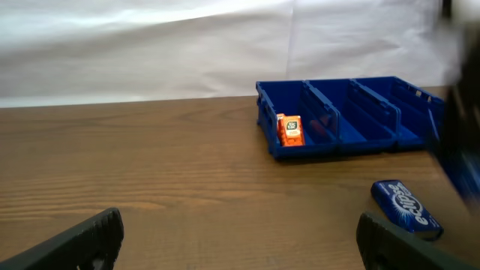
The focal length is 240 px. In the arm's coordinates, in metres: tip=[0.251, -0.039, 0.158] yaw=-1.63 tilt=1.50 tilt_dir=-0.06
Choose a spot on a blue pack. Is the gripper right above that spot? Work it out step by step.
Blue pack: pixel (402, 207)
Where the gripper would land: below the image
Error right in the image ~ 0.188 m
Error up in the image ~ 0.145 m
Image right, in the arm's axes = (cos(yaw), sin(yaw)) = (cos(-1.63), sin(-1.63)) = (-0.059, -0.998)
Image up, in the arm's axes = (-sin(yaw), cos(yaw)) = (0.998, -0.059)
Move = error right * image right + error up * image up = 0.188 * (-0.059, -0.998) + 0.145 * (0.998, -0.059) = (0.134, -0.196) m
Target = tip + move = (0.251, -0.039) + (0.134, -0.196) = (0.385, -0.235) m
Length of the move = sqrt(0.134**2 + (-0.196)**2) = 0.237 m
Lined up (within 0.02 m)? 0.237 >= 0.02, so no
